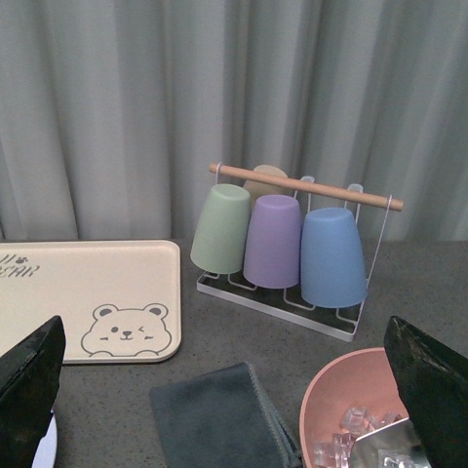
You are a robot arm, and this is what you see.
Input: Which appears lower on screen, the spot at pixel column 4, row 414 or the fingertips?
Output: the spot at pixel column 4, row 414
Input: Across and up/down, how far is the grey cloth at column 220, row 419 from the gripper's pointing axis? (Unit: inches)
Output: right: 1.1 inches and down: 11.4 inches
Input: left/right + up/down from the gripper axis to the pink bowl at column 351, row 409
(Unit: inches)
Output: right: 5.9 inches and down: 10.1 inches
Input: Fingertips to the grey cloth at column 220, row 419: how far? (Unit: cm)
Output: 33.8 centimetres
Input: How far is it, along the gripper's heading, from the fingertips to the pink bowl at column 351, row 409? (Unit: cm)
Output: 16.1 centimetres
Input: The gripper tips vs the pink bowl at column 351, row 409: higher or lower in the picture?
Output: higher
